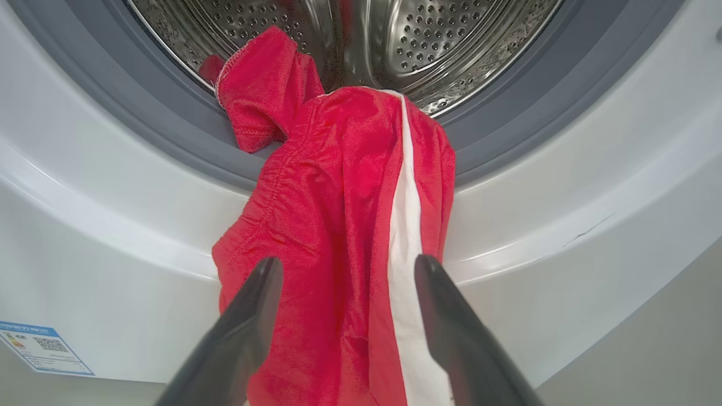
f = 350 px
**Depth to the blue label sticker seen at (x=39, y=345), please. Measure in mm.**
In camera coordinates, the blue label sticker seen at (x=39, y=345) has a depth of 315mm.

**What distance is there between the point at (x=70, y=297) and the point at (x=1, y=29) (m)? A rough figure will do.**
distance from the point at (x=70, y=297) to the point at (x=1, y=29) is roughly 0.21m

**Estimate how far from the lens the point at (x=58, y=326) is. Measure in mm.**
Seen from the camera, the point at (x=58, y=326) lies at a depth of 289mm.

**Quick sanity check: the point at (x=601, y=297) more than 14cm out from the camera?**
Yes.

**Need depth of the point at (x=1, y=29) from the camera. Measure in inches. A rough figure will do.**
From the lens, the point at (x=1, y=29) is about 6in away.

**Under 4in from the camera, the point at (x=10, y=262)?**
No.

